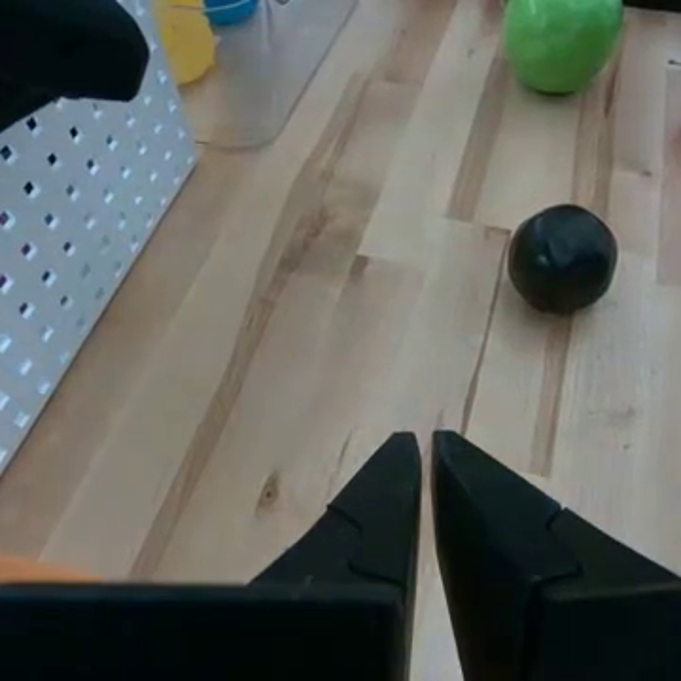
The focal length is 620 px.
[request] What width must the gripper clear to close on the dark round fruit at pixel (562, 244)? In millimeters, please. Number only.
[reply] 55
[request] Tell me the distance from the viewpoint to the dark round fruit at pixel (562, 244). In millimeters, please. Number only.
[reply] 311
